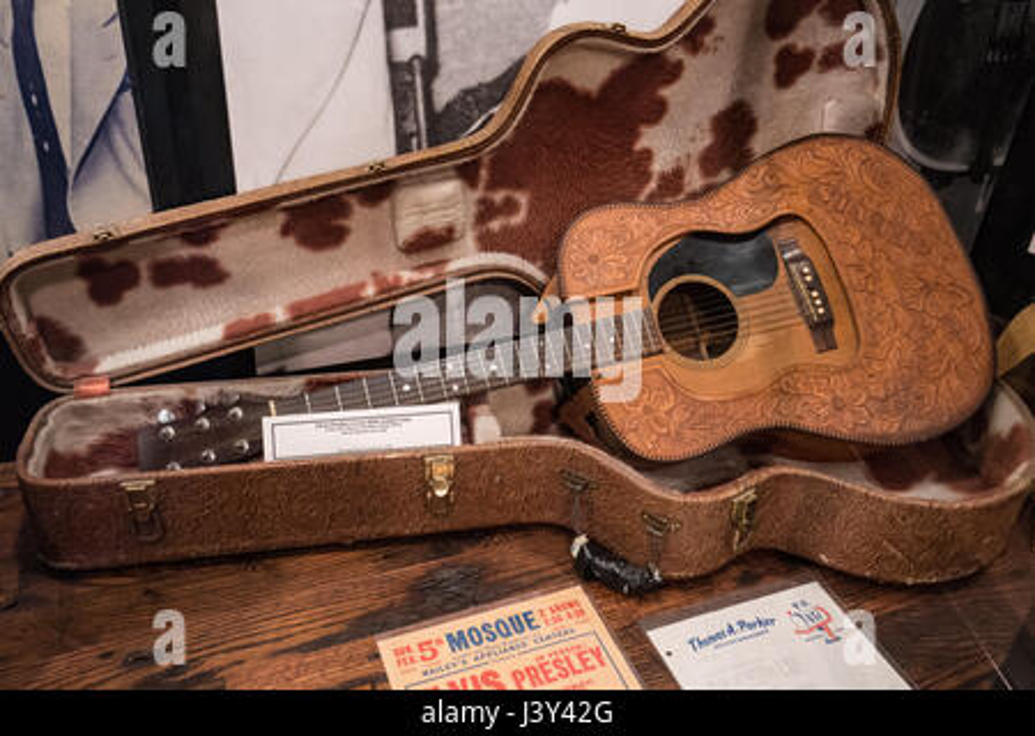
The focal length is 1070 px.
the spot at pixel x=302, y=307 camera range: 1.293 meters
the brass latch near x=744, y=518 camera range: 1.219 meters
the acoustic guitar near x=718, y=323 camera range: 1.342 meters
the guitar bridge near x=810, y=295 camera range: 1.300 meters
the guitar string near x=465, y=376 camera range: 1.256 meters
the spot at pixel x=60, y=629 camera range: 1.163 meters
